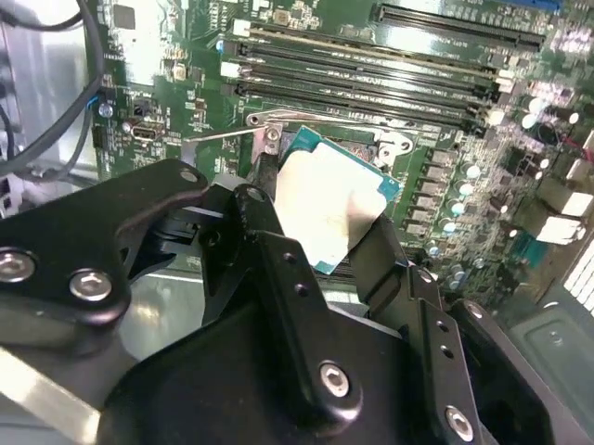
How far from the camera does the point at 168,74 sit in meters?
0.210

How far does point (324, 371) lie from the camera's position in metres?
0.063

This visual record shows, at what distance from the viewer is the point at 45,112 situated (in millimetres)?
233

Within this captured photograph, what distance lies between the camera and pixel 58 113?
0.766ft

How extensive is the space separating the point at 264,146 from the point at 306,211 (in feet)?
0.295

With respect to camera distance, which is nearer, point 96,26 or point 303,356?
point 303,356

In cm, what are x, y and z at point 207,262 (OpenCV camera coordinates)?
(-2.6, 1.2, 10.8)

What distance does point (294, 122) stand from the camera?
22.2 centimetres

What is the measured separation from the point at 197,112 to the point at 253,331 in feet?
0.588

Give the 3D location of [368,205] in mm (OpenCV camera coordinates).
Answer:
(29, -6, 147)

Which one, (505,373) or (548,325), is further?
(548,325)

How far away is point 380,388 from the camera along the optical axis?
0.075 meters

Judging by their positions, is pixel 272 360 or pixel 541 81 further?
pixel 541 81

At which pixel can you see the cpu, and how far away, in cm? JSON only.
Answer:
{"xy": [327, 211], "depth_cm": 15.0}

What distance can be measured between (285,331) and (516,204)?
242 mm

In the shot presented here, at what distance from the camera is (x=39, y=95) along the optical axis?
0.747 feet

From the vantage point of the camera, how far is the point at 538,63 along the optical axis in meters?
0.208

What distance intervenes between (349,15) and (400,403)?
192mm
